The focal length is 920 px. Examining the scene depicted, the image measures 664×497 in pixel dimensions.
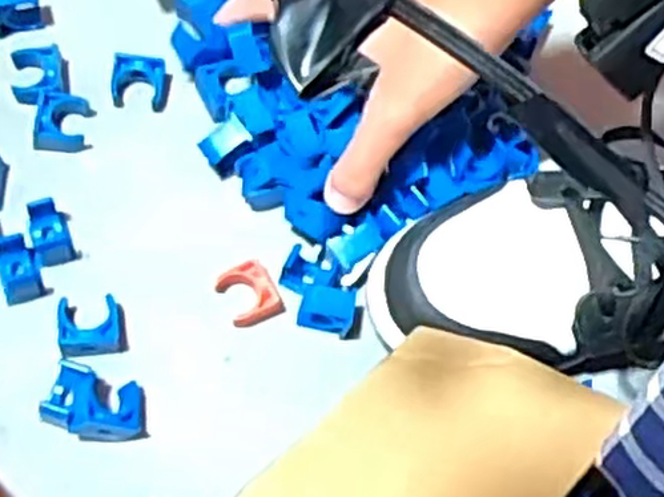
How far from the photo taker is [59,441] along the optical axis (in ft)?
1.29

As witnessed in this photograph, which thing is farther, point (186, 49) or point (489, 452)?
point (186, 49)

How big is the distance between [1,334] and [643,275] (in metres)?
0.28

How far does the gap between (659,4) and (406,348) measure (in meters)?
0.17

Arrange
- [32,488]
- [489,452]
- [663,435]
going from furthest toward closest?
1. [32,488]
2. [489,452]
3. [663,435]

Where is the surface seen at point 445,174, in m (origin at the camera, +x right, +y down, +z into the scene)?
(0.055, -0.036, 0.445)

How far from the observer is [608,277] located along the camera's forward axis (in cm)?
39.7

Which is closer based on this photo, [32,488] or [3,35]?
[32,488]

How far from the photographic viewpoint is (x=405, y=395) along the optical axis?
371 millimetres

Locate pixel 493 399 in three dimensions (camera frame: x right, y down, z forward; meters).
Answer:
(0.062, 0.059, 0.355)

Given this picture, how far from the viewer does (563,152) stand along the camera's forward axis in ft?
0.63

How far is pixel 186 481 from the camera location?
0.40 metres

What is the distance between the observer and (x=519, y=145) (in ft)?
1.52

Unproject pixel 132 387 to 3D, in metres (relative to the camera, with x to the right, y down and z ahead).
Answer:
(-0.086, 0.060, 0.398)

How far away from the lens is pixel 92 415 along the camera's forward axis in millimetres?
378

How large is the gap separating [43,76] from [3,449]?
0.591 ft

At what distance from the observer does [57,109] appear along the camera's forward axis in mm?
446

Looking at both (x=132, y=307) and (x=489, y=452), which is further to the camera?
(x=132, y=307)

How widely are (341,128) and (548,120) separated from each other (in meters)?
0.26

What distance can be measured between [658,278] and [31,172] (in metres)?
0.29

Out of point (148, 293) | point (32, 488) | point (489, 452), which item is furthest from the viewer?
point (148, 293)

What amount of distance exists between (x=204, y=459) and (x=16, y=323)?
102 millimetres

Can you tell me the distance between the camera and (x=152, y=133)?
457 mm
